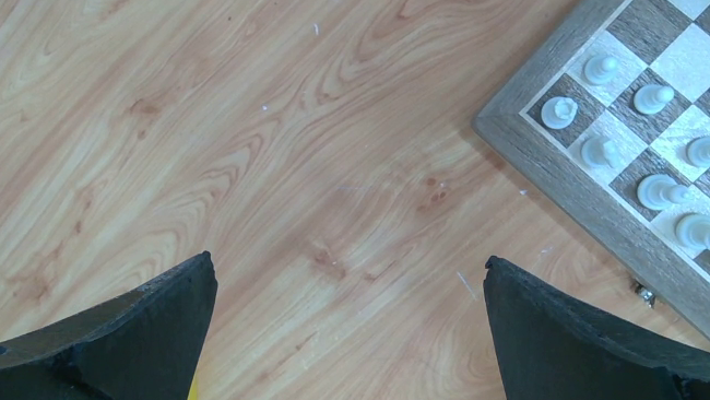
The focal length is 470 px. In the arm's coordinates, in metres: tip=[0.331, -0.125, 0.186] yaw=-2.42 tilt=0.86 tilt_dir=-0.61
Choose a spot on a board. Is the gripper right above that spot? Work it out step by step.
Board: at (694, 10)
Going straight down, the gripper lands at: (416, 222)
Gap right in the picture ≈ 0.147 m
Gap up in the picture ≈ 0.120 m
Picture right, in the arm's axes = (cos(yaw), sin(yaw)) = (cos(-2.42), sin(-2.42)) = (-0.751, -0.661)
Picture up, in the arm's axes = (-sin(yaw), cos(yaw)) = (0.661, -0.751)
Move = gap right · picture right + gap up · picture up = 0.147 · (-0.751, -0.661) + 0.120 · (0.661, -0.751) = (-0.031, -0.187) m
Goal = tip + move = (0.331, -0.125) + (-0.031, -0.187) = (0.300, -0.312) m
Distance to move = √((-0.031)² + (-0.187)²) = 0.190 m
Lined up (within 0.02 m)? 0.190 ≥ 0.02, so no
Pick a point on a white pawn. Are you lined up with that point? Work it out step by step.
White pawn: at (700, 233)
Going straight down, the gripper lands at: (416, 222)
Gap right in the picture ≈ 0.155 m
Gap up in the picture ≈ 0.002 m
Picture right, in the arm's axes = (cos(yaw), sin(yaw)) = (cos(-2.42), sin(-2.42)) = (-0.751, -0.661)
Picture up, in the arm's axes = (-sin(yaw), cos(yaw)) = (0.661, -0.751)
Move = gap right · picture right + gap up · picture up = 0.155 · (-0.751, -0.661) + 0.002 · (0.661, -0.751) = (-0.115, -0.104) m
Goal = tip + move = (0.331, -0.125) + (-0.115, -0.104) = (0.216, -0.229) m
Distance to move = √((-0.115)² + (-0.104)²) = 0.155 m
Lined up (within 0.02 m)? 0.155 ≥ 0.02, so no
